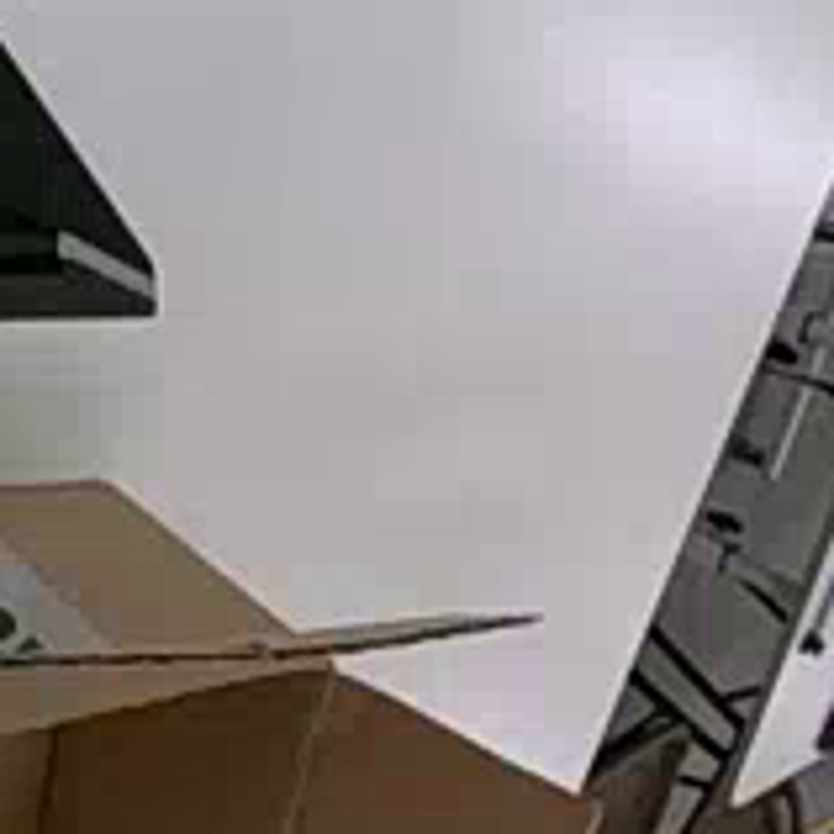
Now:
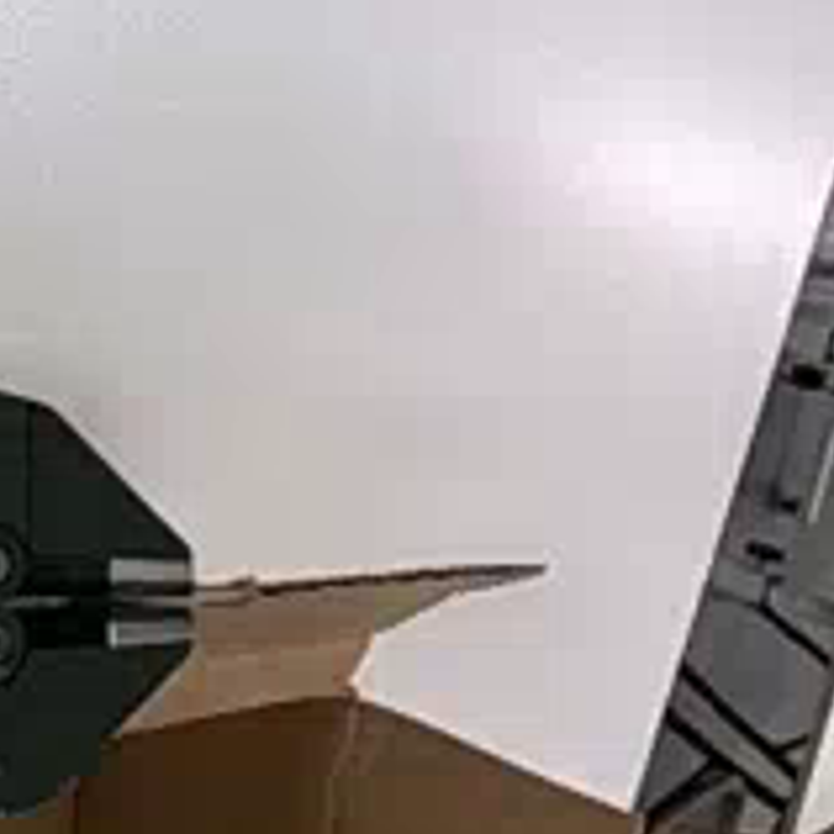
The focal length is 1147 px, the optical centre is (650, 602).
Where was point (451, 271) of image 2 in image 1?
[442, 335]
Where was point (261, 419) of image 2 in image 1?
[258, 474]
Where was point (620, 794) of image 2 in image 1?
[574, 777]
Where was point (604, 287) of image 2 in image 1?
[585, 340]
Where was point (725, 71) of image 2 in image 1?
[716, 139]
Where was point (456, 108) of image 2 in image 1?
[458, 190]
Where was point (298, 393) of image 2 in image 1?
[293, 450]
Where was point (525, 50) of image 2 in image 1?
[526, 134]
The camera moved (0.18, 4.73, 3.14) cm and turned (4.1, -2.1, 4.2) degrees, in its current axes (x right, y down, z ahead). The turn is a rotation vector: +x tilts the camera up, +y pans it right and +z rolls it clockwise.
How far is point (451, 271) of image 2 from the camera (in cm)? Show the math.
In image 1: (442, 335)
Lens distortion: small
Without the rotation = (442, 335) rotated by (-4.1, 2.1, -4.2) degrees = (472, 436)
Disparity in y = 436 - 271 = 165 px
Pixels from centre = 436 - 602 = -166 px
Depth = (focal length * move down - pixels from centre * move ahead) / disparity = (1147 * 4.73 - (-166) * 3.14) / 165 = (5425.31 - (-521.24)) / 165 = 5946.55 / 165 = 36.0 cm
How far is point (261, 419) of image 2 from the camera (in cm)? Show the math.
In image 1: (258, 474)
Lens distortion: small
Without the rotation = (258, 474) rotated by (-4.1, 2.1, -4.2) degrees = (301, 585)
Disparity in y = 585 - 419 = 166 px
Pixels from centre = 585 - 602 = -17 px
Depth = (focal length * move down - pixels from centre * move ahead) / disparity = (1147 * 4.73 - (-17) * 3.14) / 166 = (5425.31 - (-53.38)) / 166 = 5478.69 / 166 = 33.0 cm
